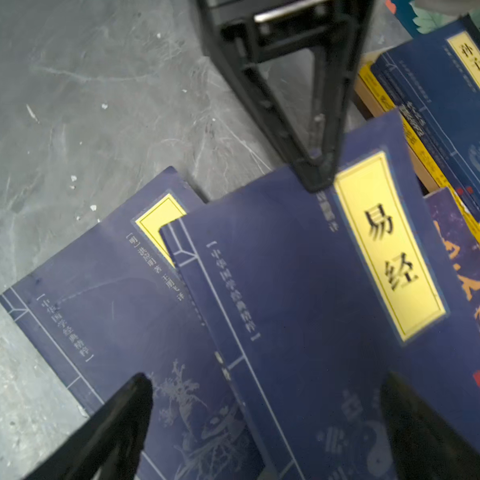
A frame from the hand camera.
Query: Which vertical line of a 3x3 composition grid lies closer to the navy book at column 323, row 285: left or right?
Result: right
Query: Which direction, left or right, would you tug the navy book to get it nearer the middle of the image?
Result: left
